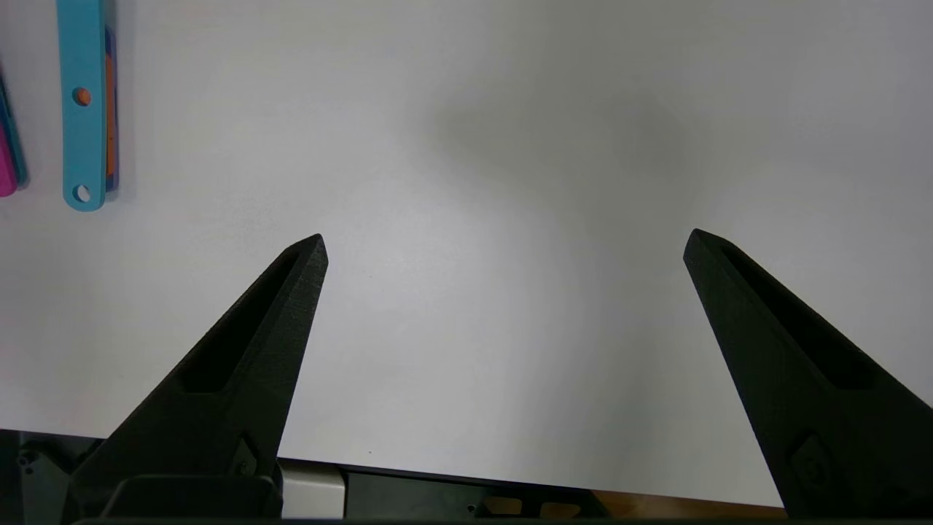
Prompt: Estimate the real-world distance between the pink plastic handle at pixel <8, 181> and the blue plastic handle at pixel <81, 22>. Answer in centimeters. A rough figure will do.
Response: 9 cm

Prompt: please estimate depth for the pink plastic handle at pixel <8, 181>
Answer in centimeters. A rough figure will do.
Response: 25 cm

